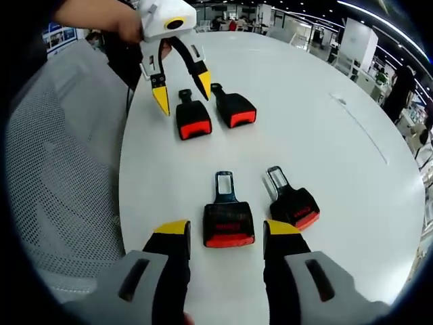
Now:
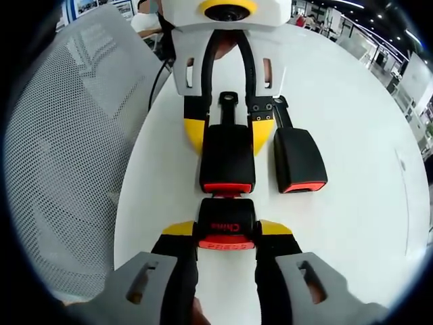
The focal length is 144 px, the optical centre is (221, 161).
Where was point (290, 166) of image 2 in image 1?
[228, 108]
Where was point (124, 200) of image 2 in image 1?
[125, 170]
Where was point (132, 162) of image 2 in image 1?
[126, 146]
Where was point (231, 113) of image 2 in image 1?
[188, 99]
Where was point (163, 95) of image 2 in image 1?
[134, 105]
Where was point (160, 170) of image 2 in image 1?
[148, 142]
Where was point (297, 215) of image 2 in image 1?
[248, 137]
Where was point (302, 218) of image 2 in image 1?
[253, 138]
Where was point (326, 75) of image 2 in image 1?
[252, 60]
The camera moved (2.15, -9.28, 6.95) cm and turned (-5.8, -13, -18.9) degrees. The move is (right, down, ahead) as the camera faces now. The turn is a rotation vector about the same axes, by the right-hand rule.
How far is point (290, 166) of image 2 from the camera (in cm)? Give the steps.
Match in image 1: (228, 108)
Lens distortion: too large to triangulate
Depth by eye ≈ 12.6 cm
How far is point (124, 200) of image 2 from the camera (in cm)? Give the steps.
Match in image 1: (125, 170)
Lens distortion: too large to triangulate
Depth by eye ≈ 13.9 cm
